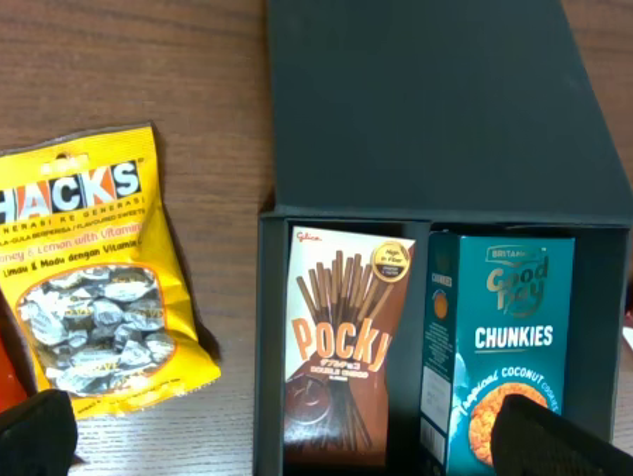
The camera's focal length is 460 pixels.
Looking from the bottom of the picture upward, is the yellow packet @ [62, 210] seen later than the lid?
no
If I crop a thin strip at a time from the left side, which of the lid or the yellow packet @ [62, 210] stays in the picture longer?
the lid
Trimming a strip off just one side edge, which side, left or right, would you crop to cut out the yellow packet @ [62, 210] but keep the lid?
left
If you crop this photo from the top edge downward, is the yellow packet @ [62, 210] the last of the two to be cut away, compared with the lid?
yes
